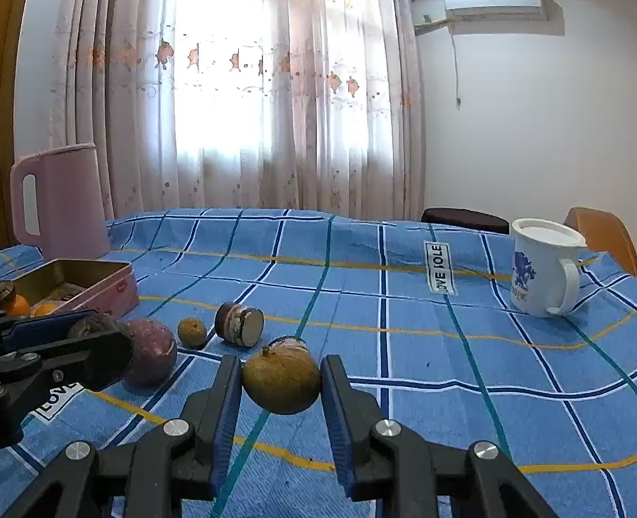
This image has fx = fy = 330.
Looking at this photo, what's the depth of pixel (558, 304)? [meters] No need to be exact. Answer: Measured from the camera, pixel (558, 304) is 0.30 m away.
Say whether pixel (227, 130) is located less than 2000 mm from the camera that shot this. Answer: yes
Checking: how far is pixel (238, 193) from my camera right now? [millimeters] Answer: Along the camera's viewing axis, pixel (238, 193) is 1419 mm out.
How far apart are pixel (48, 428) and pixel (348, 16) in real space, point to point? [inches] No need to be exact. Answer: Pixel (48, 428) and pixel (348, 16) sit about 88 in from each other.
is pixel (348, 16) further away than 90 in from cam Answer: no
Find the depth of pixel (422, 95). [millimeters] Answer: The camera sees pixel (422, 95) at a depth of 2268 mm.
